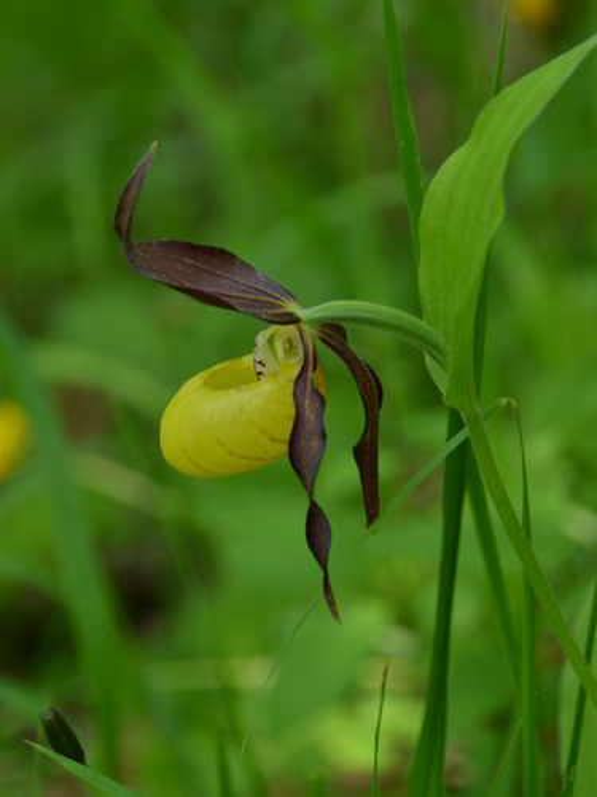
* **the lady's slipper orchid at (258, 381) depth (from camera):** 31.8 cm
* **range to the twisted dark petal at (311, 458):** 30.2 cm
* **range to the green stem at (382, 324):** 27.9 cm
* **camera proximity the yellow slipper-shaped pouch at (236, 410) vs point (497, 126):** point (497, 126)
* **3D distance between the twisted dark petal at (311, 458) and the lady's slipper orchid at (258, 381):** 2.4 cm
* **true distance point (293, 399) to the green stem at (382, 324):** 3.5 cm
